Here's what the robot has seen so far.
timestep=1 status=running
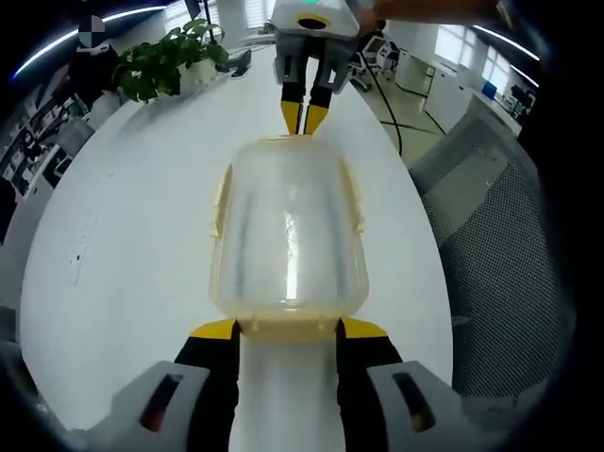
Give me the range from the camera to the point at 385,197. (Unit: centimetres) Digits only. 25.3
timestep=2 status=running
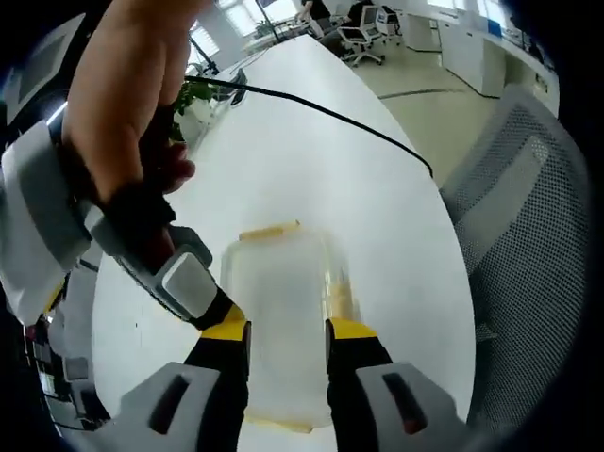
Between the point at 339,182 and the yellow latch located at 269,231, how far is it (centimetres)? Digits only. 11.9
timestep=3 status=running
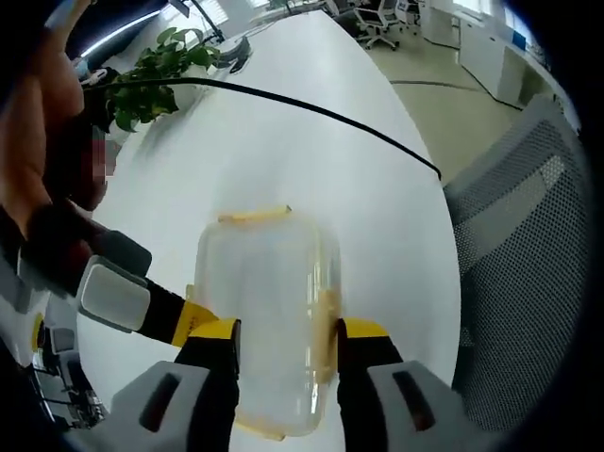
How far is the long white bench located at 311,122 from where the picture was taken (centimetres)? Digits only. 28.1
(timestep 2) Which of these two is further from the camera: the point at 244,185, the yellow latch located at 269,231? point at 244,185
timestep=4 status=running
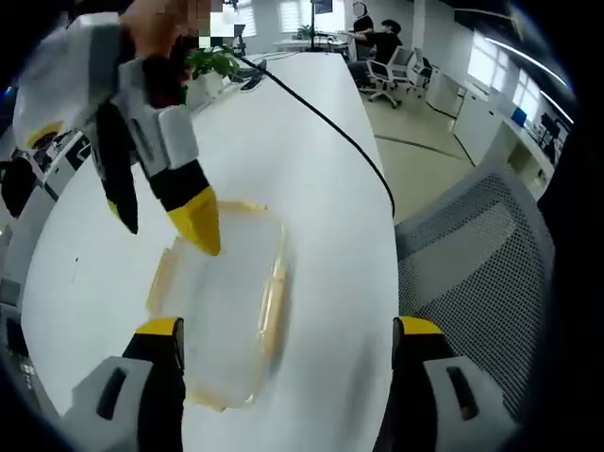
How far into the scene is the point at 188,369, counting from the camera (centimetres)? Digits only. 16.1
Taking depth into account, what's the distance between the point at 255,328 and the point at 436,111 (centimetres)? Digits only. 368.4
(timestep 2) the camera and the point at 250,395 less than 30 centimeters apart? Yes.
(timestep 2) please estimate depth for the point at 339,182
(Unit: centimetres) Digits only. 27.0
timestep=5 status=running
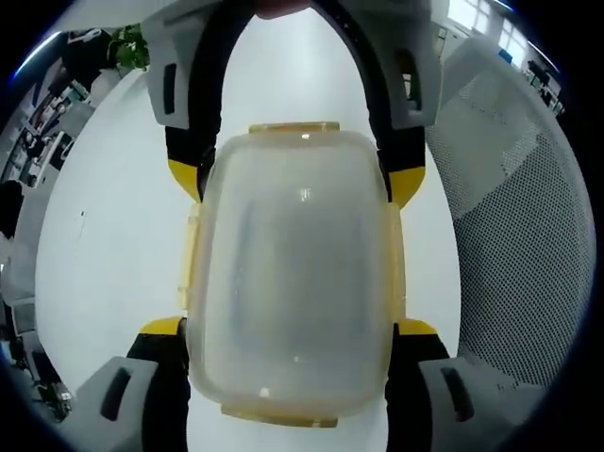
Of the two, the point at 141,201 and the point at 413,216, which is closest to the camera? point at 413,216
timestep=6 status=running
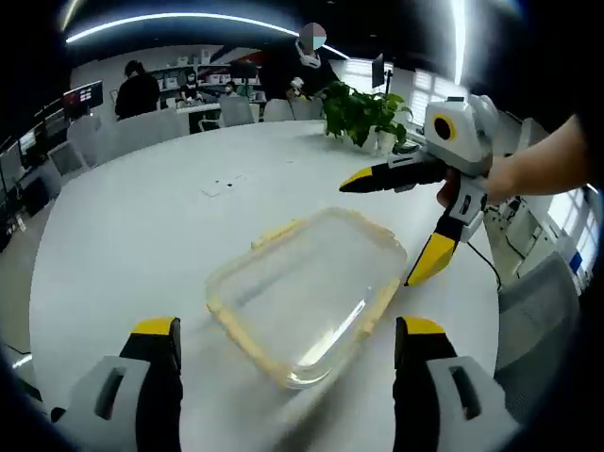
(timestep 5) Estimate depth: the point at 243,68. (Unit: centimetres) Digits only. 30.3
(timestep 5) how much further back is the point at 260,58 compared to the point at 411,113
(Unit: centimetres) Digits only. 25.3
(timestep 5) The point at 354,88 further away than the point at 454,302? Yes.
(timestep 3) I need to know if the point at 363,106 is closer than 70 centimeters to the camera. Yes.
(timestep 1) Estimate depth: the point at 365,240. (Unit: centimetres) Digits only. 21.5
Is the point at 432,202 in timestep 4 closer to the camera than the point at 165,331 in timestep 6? No.
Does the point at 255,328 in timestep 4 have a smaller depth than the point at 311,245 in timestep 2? Yes.
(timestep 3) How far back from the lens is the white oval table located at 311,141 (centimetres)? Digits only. 26.6
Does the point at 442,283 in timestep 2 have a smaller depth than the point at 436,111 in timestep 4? Yes.
